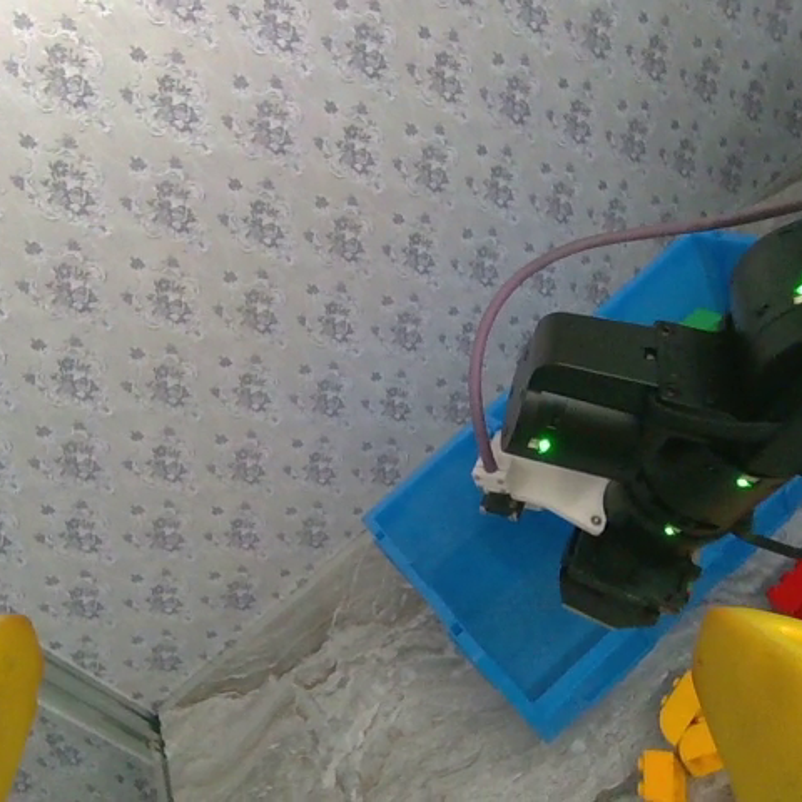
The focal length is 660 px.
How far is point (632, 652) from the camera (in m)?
0.49
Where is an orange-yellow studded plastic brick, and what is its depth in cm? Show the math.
Position in the image: (667, 776)
Edge pixels: (642, 776), (685, 776)
Size in pixels = 685 - 642 = 43 px
Actual size ~ 2.9 cm
Depth = focal length * actual size / size in pixels = 660 * 2.9 / 43 = 44.5 cm
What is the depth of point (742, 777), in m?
0.08
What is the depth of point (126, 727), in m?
0.77
